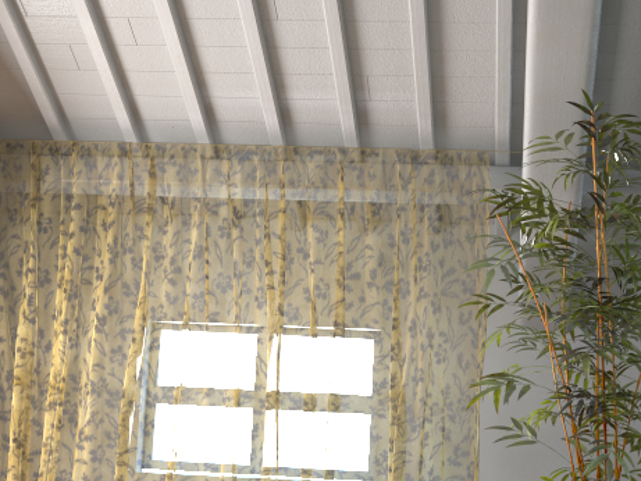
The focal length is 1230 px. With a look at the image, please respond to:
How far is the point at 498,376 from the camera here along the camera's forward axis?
540 cm

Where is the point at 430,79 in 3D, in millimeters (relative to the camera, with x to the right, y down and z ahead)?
(580, -846, 6481)

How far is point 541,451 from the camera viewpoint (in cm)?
734

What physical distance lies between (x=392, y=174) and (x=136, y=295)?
3.84 metres

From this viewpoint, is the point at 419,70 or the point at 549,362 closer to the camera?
the point at 419,70

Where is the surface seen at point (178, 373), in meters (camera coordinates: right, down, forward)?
(-2.55, 2.40, 22.46)

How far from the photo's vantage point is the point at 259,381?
14.3 meters

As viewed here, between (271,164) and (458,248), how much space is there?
2.60 m

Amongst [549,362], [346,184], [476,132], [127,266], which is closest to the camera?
[476,132]

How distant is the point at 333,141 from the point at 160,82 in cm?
102

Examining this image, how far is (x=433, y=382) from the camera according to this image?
43.8 feet

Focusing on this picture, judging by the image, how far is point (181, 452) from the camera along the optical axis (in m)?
14.9

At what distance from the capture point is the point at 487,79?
6.50 metres

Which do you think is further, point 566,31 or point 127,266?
point 127,266

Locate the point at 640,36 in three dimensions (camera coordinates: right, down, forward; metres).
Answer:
(1.60, -1.02, 6.10)

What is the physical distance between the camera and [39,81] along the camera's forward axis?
6864mm

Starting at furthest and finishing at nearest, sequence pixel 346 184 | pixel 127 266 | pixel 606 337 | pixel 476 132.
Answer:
pixel 127 266
pixel 346 184
pixel 476 132
pixel 606 337

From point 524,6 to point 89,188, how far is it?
1073cm

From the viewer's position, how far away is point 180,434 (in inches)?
590

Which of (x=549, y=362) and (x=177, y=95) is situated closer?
(x=177, y=95)

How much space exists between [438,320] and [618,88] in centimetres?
666

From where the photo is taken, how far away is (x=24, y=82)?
22.9 ft

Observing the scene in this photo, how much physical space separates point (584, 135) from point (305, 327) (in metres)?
9.28
